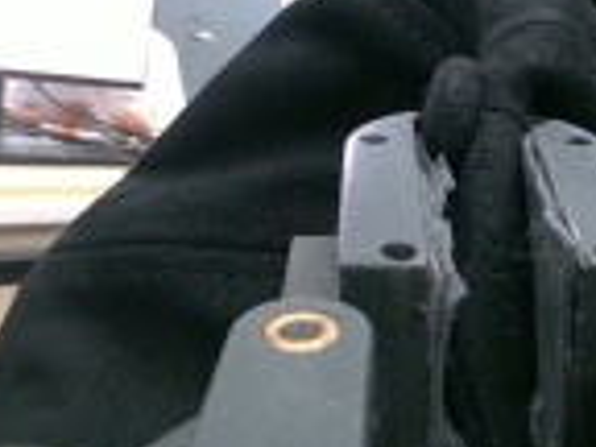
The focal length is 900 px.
In this photo, of pixel [362, 262] and pixel [105, 26], the one closer to the camera is pixel [362, 262].
Relative to the camera, pixel [14, 22] sits at a depth of 1.86 m.
The camera depth at pixel [254, 126] is 0.18 m.
Looking through the camera, pixel [97, 68] is about 1.99 m away.
The real-world distance between pixel [254, 126] and pixel [105, 126] is approximately 1.99 m.
The camera sees pixel [88, 358] at a depth of 0.17 m.
